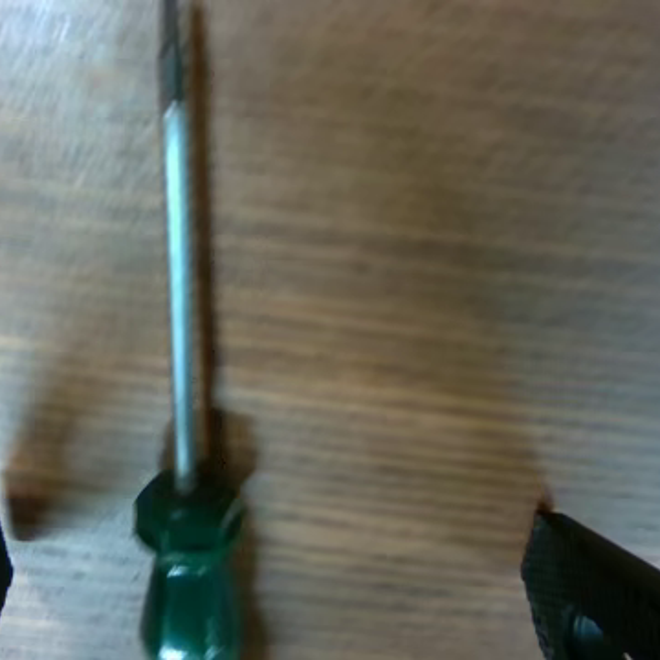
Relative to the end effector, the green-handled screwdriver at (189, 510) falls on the left.
